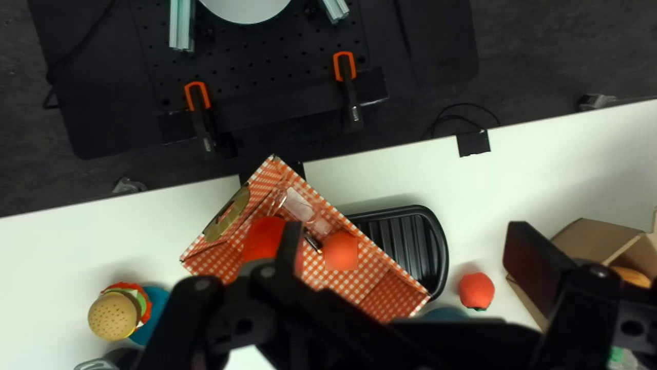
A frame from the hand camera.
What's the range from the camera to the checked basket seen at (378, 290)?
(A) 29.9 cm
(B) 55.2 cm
(B) 55.2 cm
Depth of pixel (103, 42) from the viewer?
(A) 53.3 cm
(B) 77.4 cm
(A) 53.3 cm
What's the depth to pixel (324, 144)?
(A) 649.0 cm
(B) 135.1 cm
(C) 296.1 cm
(B) 135.1 cm
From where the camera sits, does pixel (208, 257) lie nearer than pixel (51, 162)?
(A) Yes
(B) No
(A) Yes
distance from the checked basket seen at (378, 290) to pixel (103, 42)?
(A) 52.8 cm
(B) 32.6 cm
(A) 52.8 cm
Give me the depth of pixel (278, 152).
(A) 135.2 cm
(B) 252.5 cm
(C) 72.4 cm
(A) 135.2 cm
